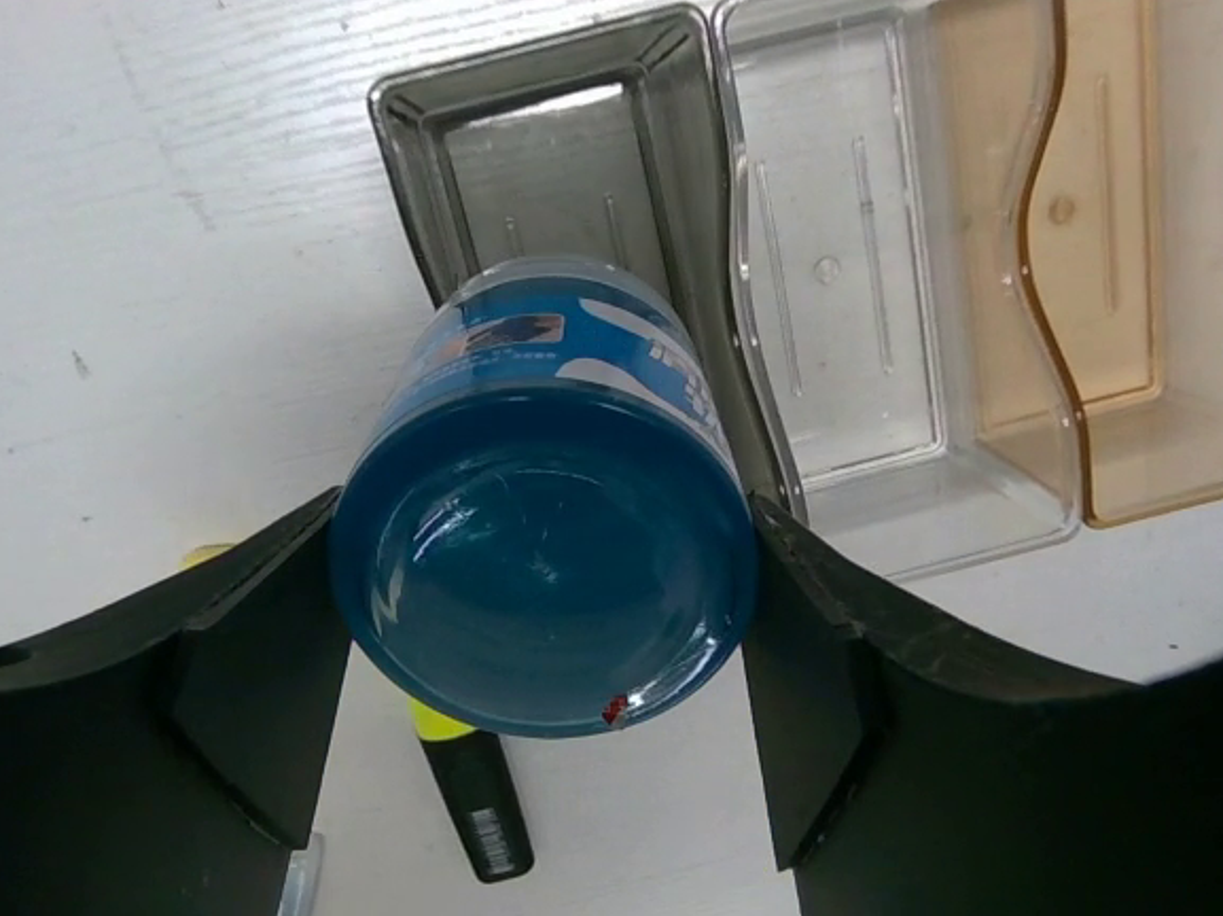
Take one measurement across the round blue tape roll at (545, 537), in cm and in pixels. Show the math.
True size: about 8.5 cm
Edge pixels: (455, 294), (604, 732)
Size in the image = sqrt((604 - 455)^2 + (732 - 294)^2) = 463 px
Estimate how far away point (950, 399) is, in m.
0.291
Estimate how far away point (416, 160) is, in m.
0.226
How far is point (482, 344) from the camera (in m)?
0.132
